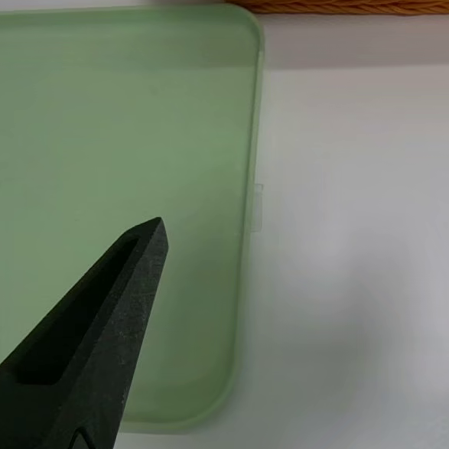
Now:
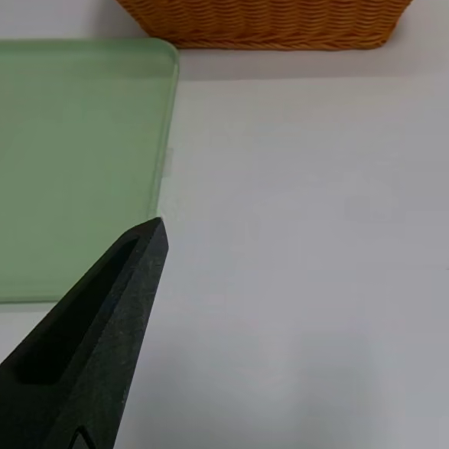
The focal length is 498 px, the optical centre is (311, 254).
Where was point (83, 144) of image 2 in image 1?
[148, 179]
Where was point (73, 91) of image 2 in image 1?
[129, 90]
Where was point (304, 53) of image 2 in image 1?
[435, 21]
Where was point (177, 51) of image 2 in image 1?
[260, 21]
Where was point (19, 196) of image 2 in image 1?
[76, 259]
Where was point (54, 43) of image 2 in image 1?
[99, 14]
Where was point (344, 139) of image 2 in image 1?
out of view
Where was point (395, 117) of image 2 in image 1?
out of view
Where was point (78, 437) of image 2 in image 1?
on the gripper
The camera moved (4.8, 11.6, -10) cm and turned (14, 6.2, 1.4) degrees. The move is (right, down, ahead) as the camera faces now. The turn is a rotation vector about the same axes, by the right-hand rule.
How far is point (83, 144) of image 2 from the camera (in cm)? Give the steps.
Same point in image 1: (148, 179)
Lens distortion: small
Corrected for the turn = (148, 179) rotated by (-14, -6.2, -1.4) degrees = (87, 306)
Disparity in y = 306 - 144 = 162 px
Pixels from centre = 306 - 254 = 52 px
Depth = (focal length * move down - pixels from centre * move ahead) / disparity = (498 * 11.6 - 52 * (-10)) / 162 = (5776.8 - (-520)) / 162 = 6296.8 / 162 = 38.9 cm
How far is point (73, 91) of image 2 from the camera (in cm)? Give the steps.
Same point in image 1: (129, 90)
Lens distortion: small
Corrected for the turn = (129, 90) rotated by (-14, -6.2, -1.4) degrees = (73, 218)
Disparity in y = 218 - 91 = 127 px
Pixels from centre = 218 - 254 = -36 px
Depth = (focal length * move down - pixels from centre * move ahead) / disparity = (498 * 11.6 - (-36) * (-10)) / 127 = (5776.8 - 360) / 127 = 5416.8 / 127 = 42.7 cm
